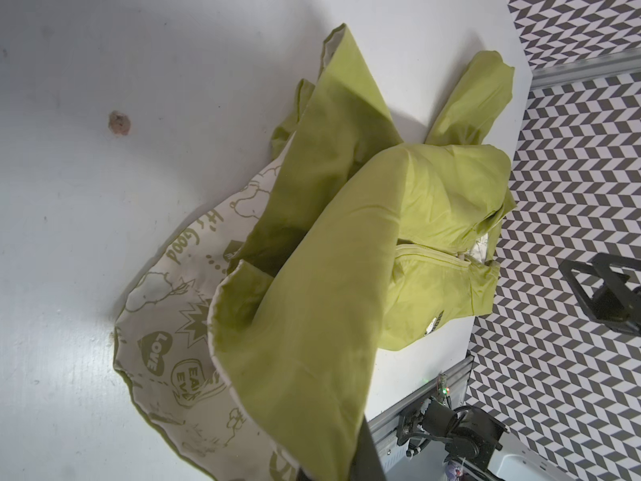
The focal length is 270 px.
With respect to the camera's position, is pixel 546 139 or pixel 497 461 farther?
pixel 546 139

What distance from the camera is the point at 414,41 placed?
33.9cm

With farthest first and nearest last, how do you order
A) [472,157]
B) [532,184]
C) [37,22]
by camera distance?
1. [532,184]
2. [472,157]
3. [37,22]

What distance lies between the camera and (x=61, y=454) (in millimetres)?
171

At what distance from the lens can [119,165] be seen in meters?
0.17

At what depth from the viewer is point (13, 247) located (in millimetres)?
147

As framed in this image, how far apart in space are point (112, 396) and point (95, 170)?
0.14 m

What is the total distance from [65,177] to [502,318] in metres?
0.86

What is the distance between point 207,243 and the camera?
0.21m

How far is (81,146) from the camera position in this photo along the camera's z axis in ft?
0.53

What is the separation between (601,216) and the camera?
56.2 centimetres

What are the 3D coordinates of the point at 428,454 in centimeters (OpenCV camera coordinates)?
(26.5, 49.3, 61.4)

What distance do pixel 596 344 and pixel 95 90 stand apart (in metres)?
0.89

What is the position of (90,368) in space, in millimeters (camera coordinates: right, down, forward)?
(-149, 78, 175)

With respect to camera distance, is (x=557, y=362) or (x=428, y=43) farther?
(x=557, y=362)

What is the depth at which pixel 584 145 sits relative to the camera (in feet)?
1.94

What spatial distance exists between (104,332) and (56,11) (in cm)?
16.6

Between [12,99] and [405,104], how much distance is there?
0.34m

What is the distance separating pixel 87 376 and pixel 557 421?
91.2 cm

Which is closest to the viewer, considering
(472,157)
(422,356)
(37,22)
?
(37,22)

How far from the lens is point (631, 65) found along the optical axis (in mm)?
535

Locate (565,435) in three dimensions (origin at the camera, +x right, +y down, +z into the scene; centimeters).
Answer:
(59.4, 44.2, 59.0)

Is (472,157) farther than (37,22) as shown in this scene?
Yes
